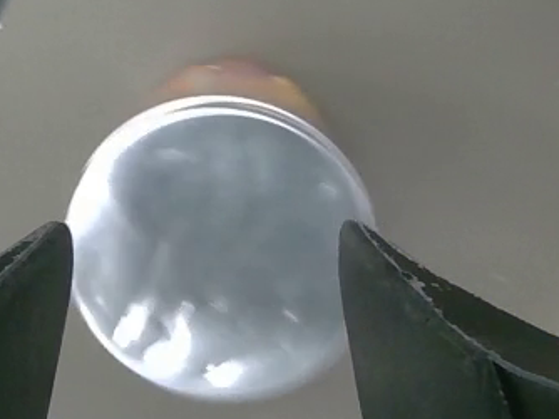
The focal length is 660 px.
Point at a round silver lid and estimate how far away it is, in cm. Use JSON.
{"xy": [211, 205], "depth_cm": 17.4}
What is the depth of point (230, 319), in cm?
17.9
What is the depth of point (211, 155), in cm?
17.1
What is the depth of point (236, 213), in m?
0.175
